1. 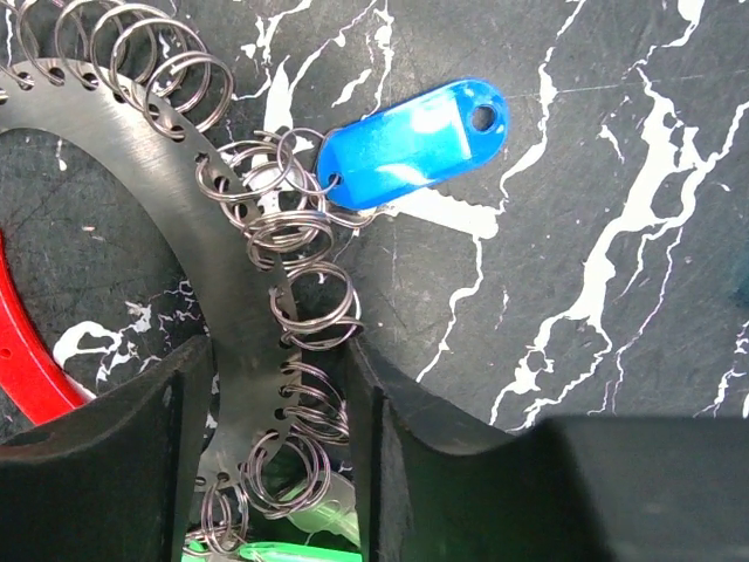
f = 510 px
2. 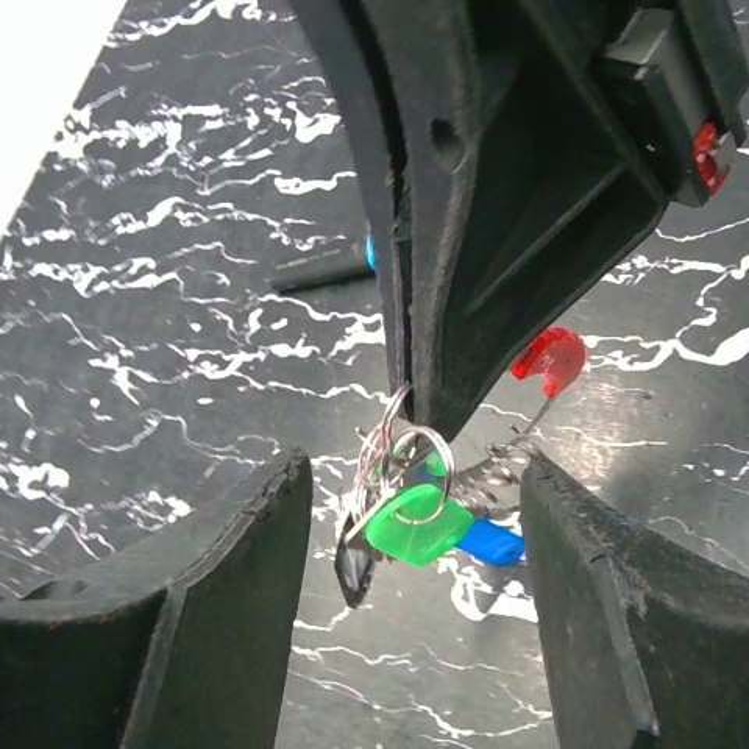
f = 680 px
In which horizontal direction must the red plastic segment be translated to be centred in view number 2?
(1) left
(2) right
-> (1) left
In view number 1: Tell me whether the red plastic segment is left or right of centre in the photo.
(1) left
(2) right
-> (1) left
